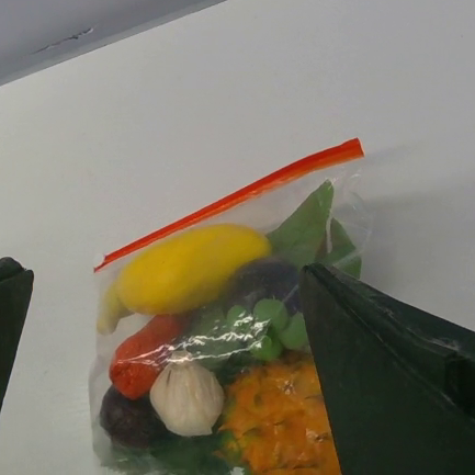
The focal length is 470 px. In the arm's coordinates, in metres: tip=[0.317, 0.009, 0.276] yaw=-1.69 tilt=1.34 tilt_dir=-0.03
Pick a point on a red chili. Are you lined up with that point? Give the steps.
Red chili: pixel (140, 357)
Where the gripper would land if lowered vertically: (261, 351)
Offset right in the image ≈ -0.080 m
Offset up in the image ≈ 0.001 m
Image right, in the arm's axes = (cos(yaw), sin(yaw)) = (cos(-1.69), sin(-1.69)) = (-0.119, -0.993)
Image up, in the arm's axes = (-sin(yaw), cos(yaw)) = (0.993, -0.119)
Move = offset right × image right + offset up × image up = -0.080 × (-0.119, -0.993) + 0.001 × (0.993, -0.119) = (0.011, 0.079) m
New position = tip + move = (0.317, 0.009) + (0.011, 0.079) = (0.328, 0.088) m
Length of the move = √(0.011² + 0.079²) = 0.080 m
Lined up (within 0.02 m)? 0.080 ≥ 0.02, so no
